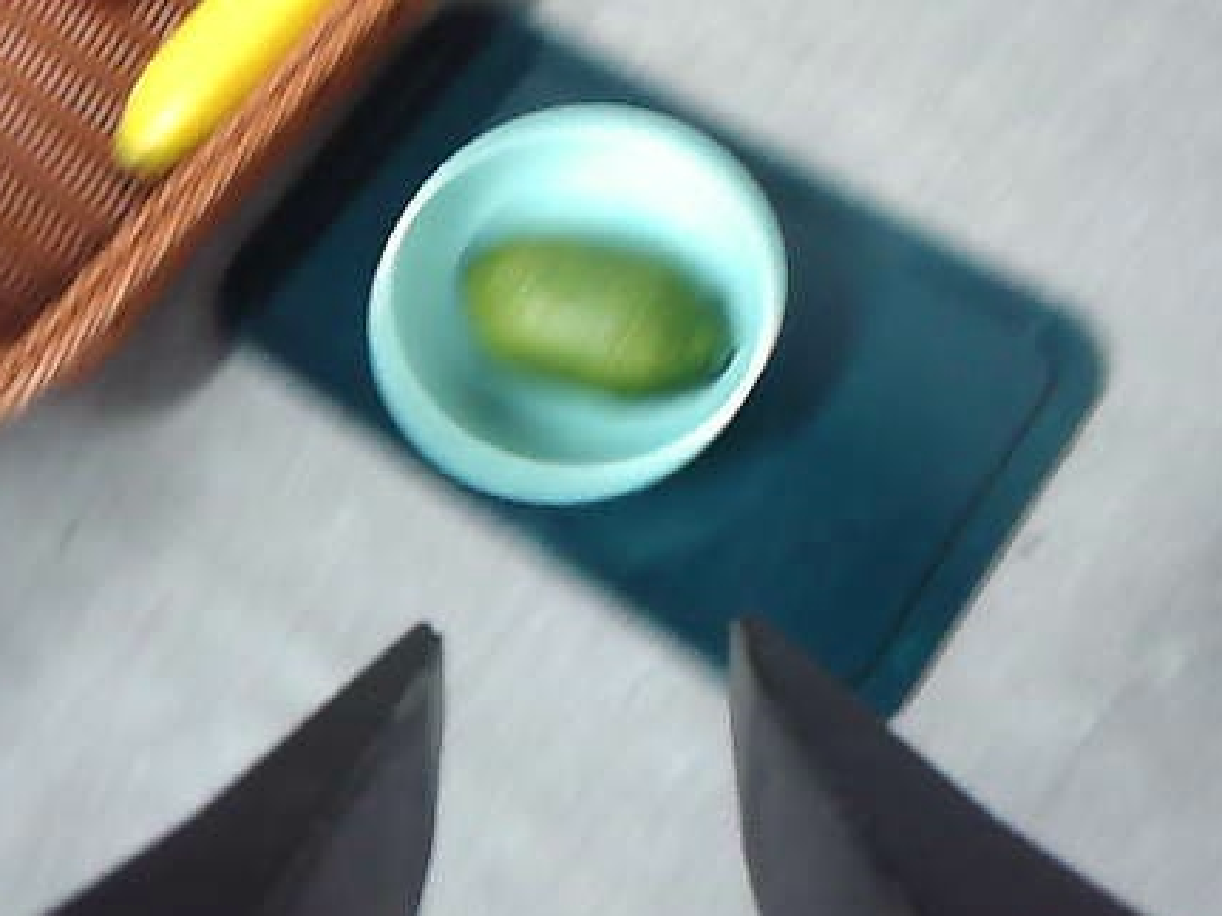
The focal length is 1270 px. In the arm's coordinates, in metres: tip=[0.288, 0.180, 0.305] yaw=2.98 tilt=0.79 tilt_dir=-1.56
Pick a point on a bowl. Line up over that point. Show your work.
Bowl: pixel (619, 174)
Going straight down, the gripper lands at: (736, 832)
Gap right in the picture ≈ -0.027 m
Gap up in the picture ≈ 0.193 m
Picture right, in the arm's axes = (cos(yaw), sin(yaw)) = (cos(2.98), sin(2.98)) = (-0.987, 0.161)
Picture up, in the arm's axes = (-sin(yaw), cos(yaw)) = (-0.161, -0.987)
Move = gap right * picture right + gap up * picture up = -0.027 * (-0.987, 0.161) + 0.193 * (-0.161, -0.987) = (-0.004, -0.195) m
Goal = tip + move = (0.288, 0.180) + (-0.004, -0.195) = (0.284, -0.015) m
Distance to move = sqrt((-0.004)^2 + (-0.195)^2) = 0.195 m
Lined up to begin with (within 0.02 m)? 0.195 >= 0.02, so no
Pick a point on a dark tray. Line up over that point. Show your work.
Dark tray: pixel (920, 401)
Going straight down, the gripper lands at: (736, 832)
Gap right in the picture ≈ 0.063 m
Gap up in the picture ≈ 0.130 m
Picture right, in the arm's axes = (cos(yaw), sin(yaw)) = (cos(2.98), sin(2.98)) = (-0.987, 0.161)
Picture up, in the arm's axes = (-sin(yaw), cos(yaw)) = (-0.161, -0.987)
Move = gap right * picture right + gap up * picture up = 0.063 * (-0.987, 0.161) + 0.130 * (-0.161, -0.987) = (-0.083, -0.118) m
Goal = tip + move = (0.288, 0.180) + (-0.083, -0.118) = (0.205, 0.062) m
Distance to move = sqrt((-0.083)^2 + (-0.118)^2) = 0.144 m
Lined up to begin with (within 0.02 m)? 0.144 >= 0.02, so no
